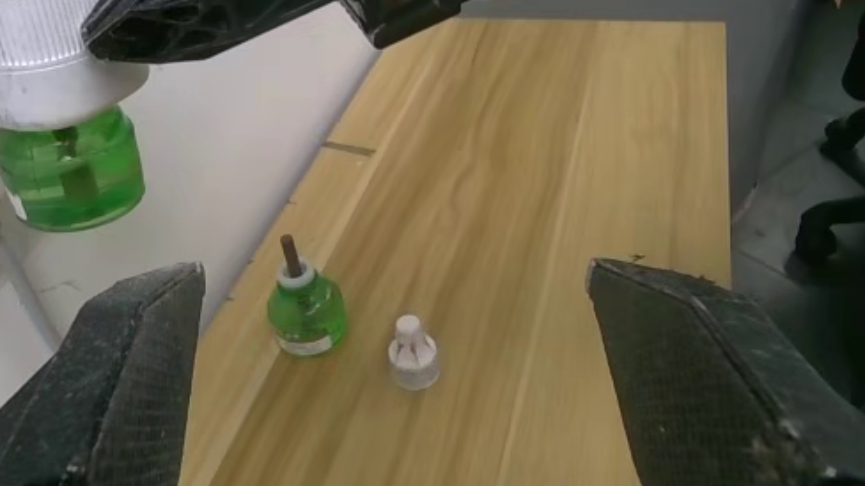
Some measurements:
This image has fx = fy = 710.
Query: What's the distance to the small white cap at (413, 352) from the camera position? Tell me briefly.
Result: The range from the camera to the small white cap at (413, 352) is 365 millimetres.
Query: Report the depth value at the green bottle at (307, 302). Tell me briefly.
Result: The green bottle at (307, 302) appears at a camera distance of 388 millimetres.
Query: I'm about to grab the green bottle at (307, 302). How wide is it? Tell me briefly.
Result: The real-world width of the green bottle at (307, 302) is close to 39 millimetres.
Query: Tell me how wide the small white cap at (413, 352) is. Tell me briefly.
Result: The span of the small white cap at (413, 352) from edge to edge is 25 millimetres.
Query: how long is the thing, the small white cap at (413, 352)
Tell me briefly.
Result: The span of the small white cap at (413, 352) along its longest direction is 40 millimetres.
